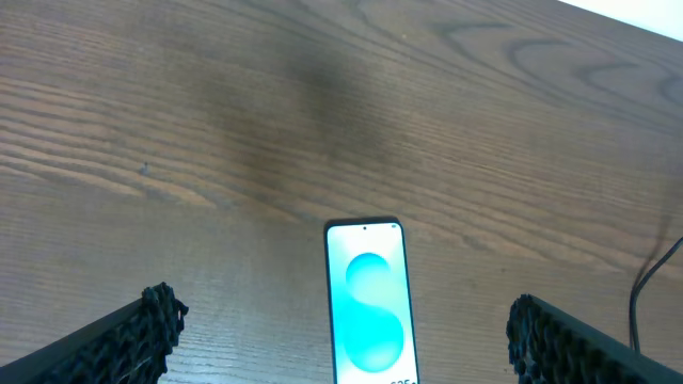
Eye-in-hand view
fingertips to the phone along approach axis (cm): 17.2
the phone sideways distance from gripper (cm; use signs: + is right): +2.2
